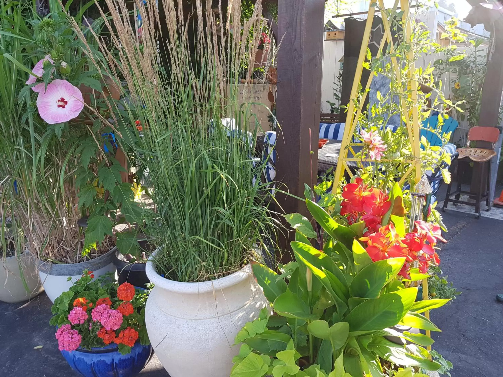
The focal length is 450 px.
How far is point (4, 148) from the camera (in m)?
2.117
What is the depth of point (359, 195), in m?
1.627
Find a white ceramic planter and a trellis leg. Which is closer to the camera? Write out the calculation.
White ceramic planter: at (71, 270), depth ≈ 230.3 cm
Trellis leg: at (351, 96), depth ≈ 190.3 cm
Compare the depths: 190.3 < 230.3
Closer to the camera: trellis leg
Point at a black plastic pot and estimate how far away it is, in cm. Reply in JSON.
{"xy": [130, 271], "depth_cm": 224.2}
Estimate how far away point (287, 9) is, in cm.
186.2
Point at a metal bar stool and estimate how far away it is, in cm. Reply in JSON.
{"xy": [478, 166], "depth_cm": 455.8}
